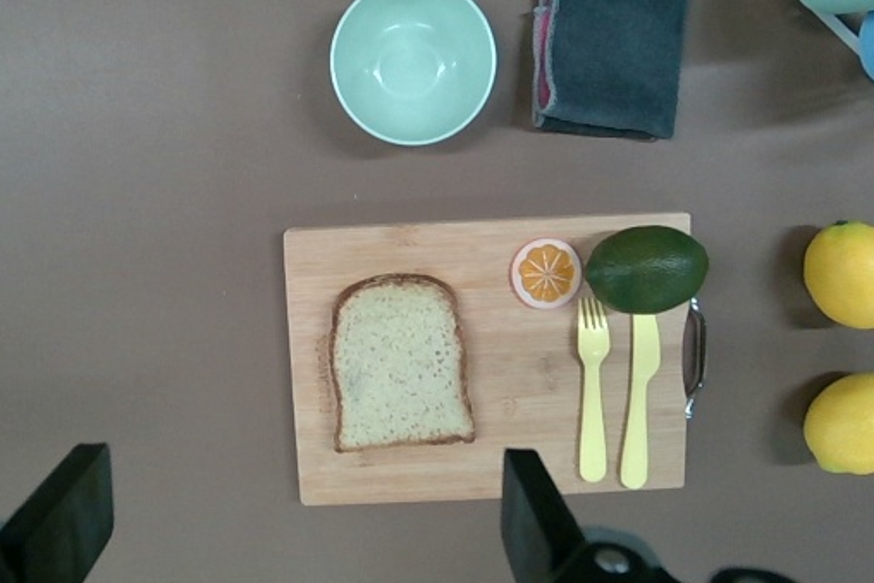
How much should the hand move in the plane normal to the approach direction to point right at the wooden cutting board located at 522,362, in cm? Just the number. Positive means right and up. (15.1, -9.9)
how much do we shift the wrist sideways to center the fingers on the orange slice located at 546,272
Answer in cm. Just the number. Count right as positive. 16.6
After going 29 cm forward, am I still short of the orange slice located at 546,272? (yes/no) Yes.
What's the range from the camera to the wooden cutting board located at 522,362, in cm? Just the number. 55.0
